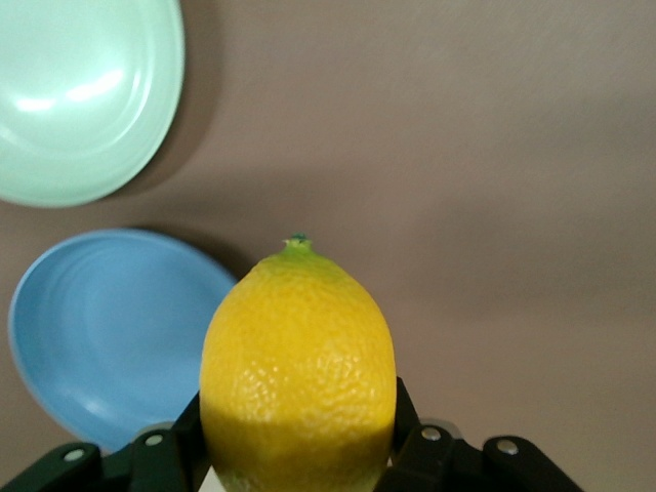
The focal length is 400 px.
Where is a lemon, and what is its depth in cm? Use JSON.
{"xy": [299, 373], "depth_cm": 10.8}
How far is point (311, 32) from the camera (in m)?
0.235
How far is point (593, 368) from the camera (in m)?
0.290
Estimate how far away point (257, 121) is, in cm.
25.5
